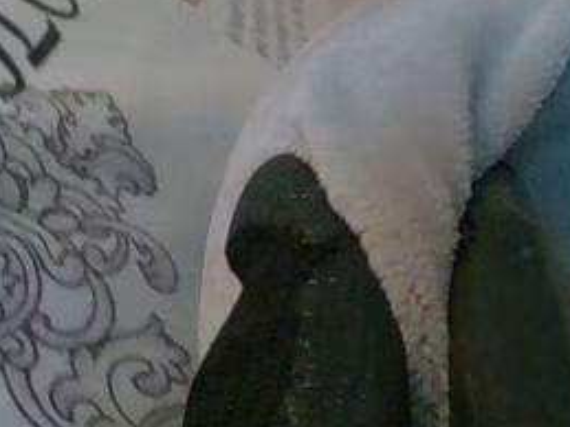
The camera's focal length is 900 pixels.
Q: Tell me how far into the scene point (x=516, y=97) sits, measured from the camera.
A) 9.0 centimeters B) 4.2 centimeters C) 1.9 centimeters
A: A
Q: How much distance separates the camera from point (x=518, y=258)?
A) 28.4 centimeters B) 14.3 centimeters C) 3.6 centimeters D) 7.2 centimeters
A: D
Q: Can you tell how far point (x=538, y=318) is from the camera?
A) 4.2 centimeters B) 2.7 centimeters C) 1.7 centimeters D) 6.7 centimeters
A: D
Q: Please tell me the depth of point (x=500, y=205) as seen from the camera.
A) 25.2 centimeters B) 14.1 centimeters C) 4.4 centimeters D) 7.9 centimeters
A: D
Q: Tell me how far into the scene point (x=326, y=390) sits, measured from the camera.
A) 10.5 centimeters B) 6.3 centimeters
A: B
